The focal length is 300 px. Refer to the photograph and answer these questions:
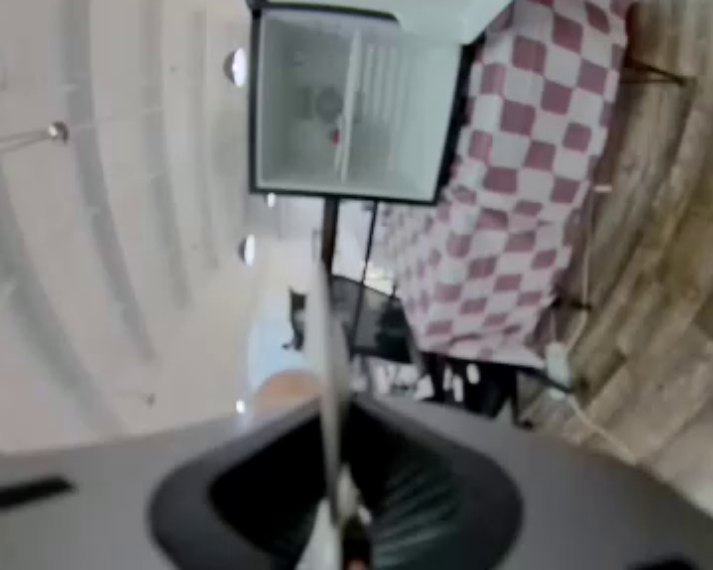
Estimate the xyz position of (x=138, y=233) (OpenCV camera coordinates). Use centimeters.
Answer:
(-304.0, -66.1, 352.8)

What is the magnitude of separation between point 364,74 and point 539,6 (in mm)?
452

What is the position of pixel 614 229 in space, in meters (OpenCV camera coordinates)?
(0.935, -0.176, 0.885)

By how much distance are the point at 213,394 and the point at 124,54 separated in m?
4.687

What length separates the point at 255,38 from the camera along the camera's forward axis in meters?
0.452

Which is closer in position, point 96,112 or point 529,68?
point 529,68

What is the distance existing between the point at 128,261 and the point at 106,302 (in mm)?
658

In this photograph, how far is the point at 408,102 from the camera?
2.396 feet

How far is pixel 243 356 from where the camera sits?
435.6 cm

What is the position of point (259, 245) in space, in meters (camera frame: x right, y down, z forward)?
(-1.736, -0.693, 5.124)

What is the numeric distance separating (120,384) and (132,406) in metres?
0.372

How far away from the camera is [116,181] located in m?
2.964

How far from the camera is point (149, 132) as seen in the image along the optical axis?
3377mm

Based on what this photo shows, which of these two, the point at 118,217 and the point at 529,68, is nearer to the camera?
the point at 529,68

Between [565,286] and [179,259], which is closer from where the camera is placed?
[565,286]

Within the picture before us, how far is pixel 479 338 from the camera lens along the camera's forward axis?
2.885 feet

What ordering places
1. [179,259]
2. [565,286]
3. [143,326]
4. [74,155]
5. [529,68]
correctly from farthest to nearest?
[179,259], [143,326], [74,155], [565,286], [529,68]

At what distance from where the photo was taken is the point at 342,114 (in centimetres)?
72.5

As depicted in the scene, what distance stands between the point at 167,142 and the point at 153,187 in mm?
765

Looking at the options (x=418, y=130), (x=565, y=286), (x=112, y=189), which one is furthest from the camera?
(x=112, y=189)

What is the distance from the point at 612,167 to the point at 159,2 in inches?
212.75

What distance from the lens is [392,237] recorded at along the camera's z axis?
3.877 feet

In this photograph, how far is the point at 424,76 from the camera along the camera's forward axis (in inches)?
26.84
